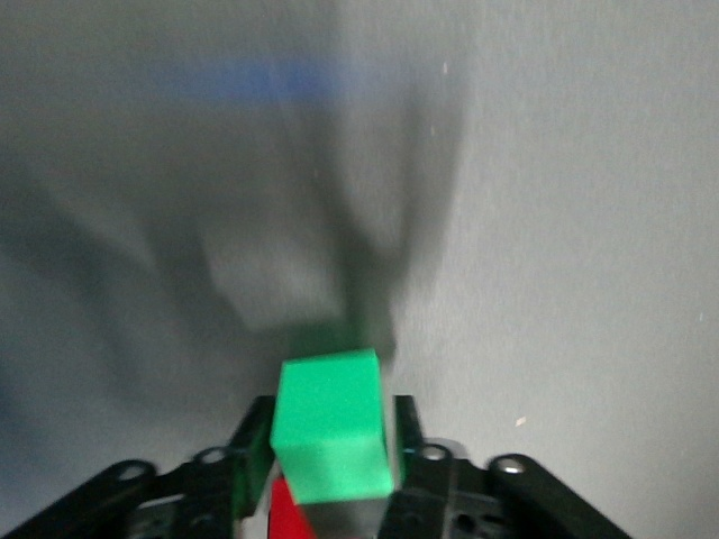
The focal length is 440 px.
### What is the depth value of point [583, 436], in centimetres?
19 cm

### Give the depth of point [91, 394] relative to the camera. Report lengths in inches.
6 in

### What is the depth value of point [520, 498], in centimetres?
10 cm

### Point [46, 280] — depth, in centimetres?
13 cm

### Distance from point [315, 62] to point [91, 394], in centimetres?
14 cm

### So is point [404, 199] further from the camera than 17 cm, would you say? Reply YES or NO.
NO

